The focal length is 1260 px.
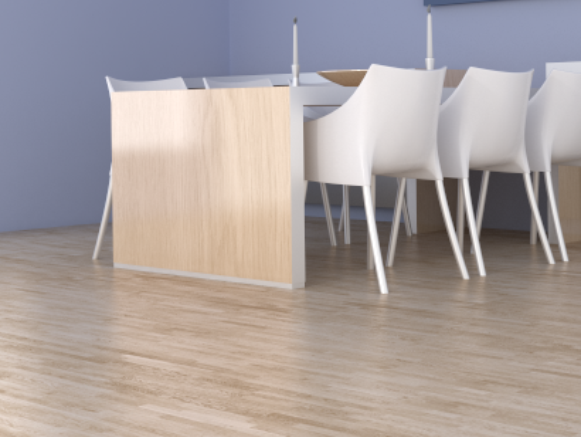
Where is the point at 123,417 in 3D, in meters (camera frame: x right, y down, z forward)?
(-0.35, 0.41, 2.63)

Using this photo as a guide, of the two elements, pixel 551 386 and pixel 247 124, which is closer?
pixel 551 386

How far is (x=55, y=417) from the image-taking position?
2637 millimetres

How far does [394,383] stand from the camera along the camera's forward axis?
294 centimetres

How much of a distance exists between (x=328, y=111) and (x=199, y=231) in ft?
6.08

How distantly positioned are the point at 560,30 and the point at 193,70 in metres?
2.42

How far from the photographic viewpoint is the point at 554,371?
3.07 metres

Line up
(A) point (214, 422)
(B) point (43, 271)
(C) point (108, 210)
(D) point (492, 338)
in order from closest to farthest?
(A) point (214, 422), (D) point (492, 338), (B) point (43, 271), (C) point (108, 210)

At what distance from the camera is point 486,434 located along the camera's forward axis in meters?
2.48

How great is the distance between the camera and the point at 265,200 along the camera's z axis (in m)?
4.55

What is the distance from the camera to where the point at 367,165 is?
4433 millimetres

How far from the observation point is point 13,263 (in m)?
5.34

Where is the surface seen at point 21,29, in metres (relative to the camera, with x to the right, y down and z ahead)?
(-1.47, -1.03, 6.79)

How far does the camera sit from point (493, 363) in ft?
10.4

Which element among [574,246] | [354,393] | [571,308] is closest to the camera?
[354,393]

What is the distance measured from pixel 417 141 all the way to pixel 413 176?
0.26 m

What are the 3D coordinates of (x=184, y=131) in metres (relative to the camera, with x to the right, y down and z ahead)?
(-0.41, -0.34, 4.82)

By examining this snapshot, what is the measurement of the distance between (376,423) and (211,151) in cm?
229

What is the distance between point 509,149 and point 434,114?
21.7 inches

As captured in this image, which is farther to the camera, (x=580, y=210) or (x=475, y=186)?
(x=475, y=186)

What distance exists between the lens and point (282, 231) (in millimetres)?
4496

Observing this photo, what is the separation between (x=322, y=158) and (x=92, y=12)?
9.92ft
